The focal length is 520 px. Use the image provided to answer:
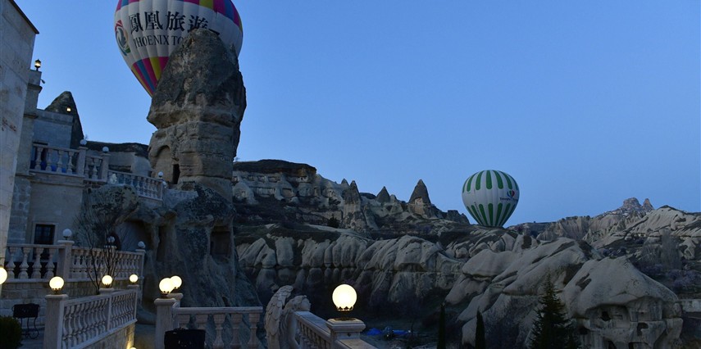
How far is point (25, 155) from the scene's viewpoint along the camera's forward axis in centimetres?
1435

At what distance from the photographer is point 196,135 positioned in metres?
27.0

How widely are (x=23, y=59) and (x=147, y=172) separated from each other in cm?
5451

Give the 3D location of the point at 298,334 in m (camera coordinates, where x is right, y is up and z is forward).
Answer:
(-0.88, -2.72, 8.81)

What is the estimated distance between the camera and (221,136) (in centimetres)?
2758

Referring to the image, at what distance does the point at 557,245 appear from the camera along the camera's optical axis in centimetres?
2712

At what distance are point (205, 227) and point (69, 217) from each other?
7.81 m

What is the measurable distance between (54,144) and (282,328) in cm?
1788

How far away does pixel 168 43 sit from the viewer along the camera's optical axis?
3041 cm

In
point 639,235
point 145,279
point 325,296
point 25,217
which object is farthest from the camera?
point 639,235

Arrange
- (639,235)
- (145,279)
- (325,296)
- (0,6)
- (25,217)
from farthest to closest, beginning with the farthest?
(639,235)
(325,296)
(145,279)
(25,217)
(0,6)

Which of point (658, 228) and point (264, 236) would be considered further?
point (658, 228)

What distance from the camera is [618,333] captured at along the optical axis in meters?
20.3

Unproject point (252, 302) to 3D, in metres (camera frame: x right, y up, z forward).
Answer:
(-5.18, -6.76, 27.36)

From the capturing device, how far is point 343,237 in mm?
53469

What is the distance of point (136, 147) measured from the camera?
71625 mm

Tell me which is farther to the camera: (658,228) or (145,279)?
(658,228)

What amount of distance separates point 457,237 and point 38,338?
54955mm

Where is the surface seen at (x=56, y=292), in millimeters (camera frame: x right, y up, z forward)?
(-4871, -1952, 8617)

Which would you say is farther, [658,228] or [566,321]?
[658,228]

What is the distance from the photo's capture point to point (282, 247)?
175 ft

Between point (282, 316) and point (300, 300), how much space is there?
0.46 meters

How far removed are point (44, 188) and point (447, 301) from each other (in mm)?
26607
